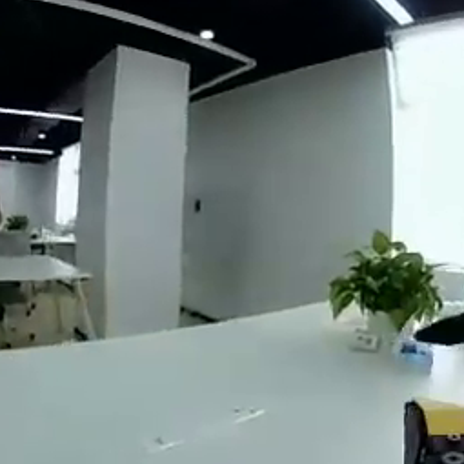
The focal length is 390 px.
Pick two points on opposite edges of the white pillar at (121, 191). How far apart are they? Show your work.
Physical size ≈ 83.7 cm
Opposite edges: (80, 190), (182, 194)
Apparent size = √((182 - 80)² + (194 - 190)²) = 102 px
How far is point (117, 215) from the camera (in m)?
2.820
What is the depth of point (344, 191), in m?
2.664
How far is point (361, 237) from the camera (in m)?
2.560
